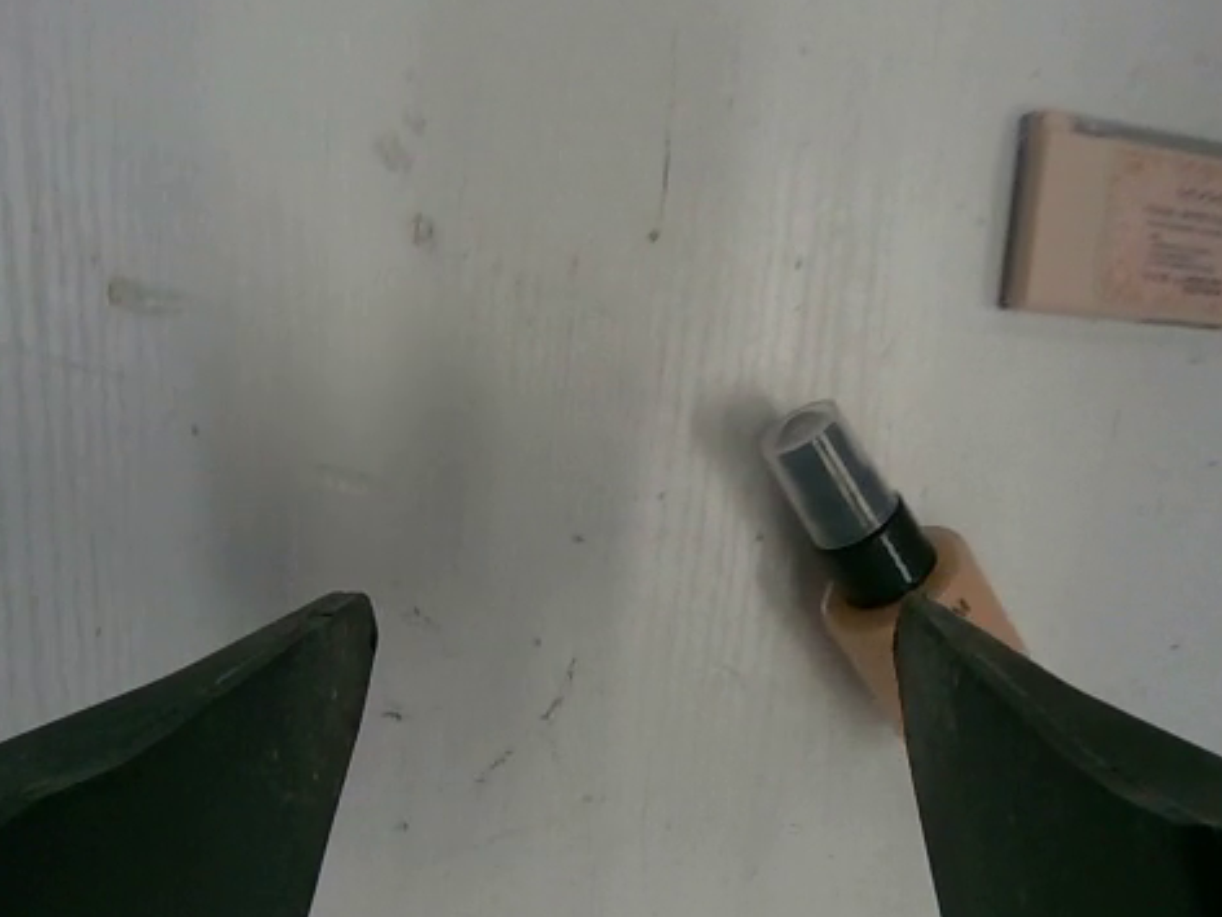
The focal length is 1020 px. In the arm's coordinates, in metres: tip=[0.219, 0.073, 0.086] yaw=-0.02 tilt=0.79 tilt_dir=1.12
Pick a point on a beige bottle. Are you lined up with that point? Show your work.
Beige bottle: pixel (873, 550)
Where the gripper would land if it went straight down: (510, 524)
Offset right in the image ≈ 0.072 m
Offset up in the image ≈ -0.006 m
Image right, in the arm's axes = (cos(yaw), sin(yaw)) = (cos(-0.02), sin(-0.02)) = (1.000, -0.020)
Image up, in the arm's axes = (-sin(yaw), cos(yaw)) = (0.020, 1.000)
Move = offset right * image right + offset up * image up = 0.072 * (1.000, -0.020) + (-0.006) * (0.020, 1.000) = (0.072, -0.007) m
Target = tip + move = (0.219, 0.073) + (0.072, -0.007) = (0.291, 0.066) m
Distance to move = sqrt(0.072^2 + (-0.007)^2) = 0.072 m
Lined up (within 0.02 m)? 0.072 >= 0.02, so no
